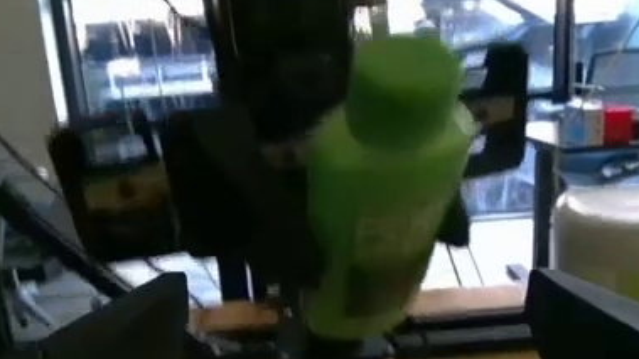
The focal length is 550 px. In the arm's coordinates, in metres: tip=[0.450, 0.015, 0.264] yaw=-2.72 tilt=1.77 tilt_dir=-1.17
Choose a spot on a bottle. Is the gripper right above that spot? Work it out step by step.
Bottle: at (388, 196)
Going straight down, the gripper lands at: (368, 286)
Gap right in the picture ≈ 0.006 m
Gap up in the picture ≈ 0.009 m
Picture right, in the arm's axes = (cos(yaw), sin(yaw)) = (cos(-2.72), sin(-2.72)) = (-0.912, -0.409)
Picture up, in the arm's axes = (-sin(yaw), cos(yaw)) = (0.409, -0.912)
Move = gap right × picture right + gap up × picture up = 0.006 × (-0.912, -0.409) + 0.009 × (0.409, -0.912) = (-0.002, -0.011) m
Goal = tip + move = (0.450, 0.015) + (-0.002, -0.011) = (0.448, 0.004) m
Distance to move = √((-0.002)² + (-0.011)²) = 0.011 m
Lined up (within 0.02 m)? 0.011 < 0.02, so yes
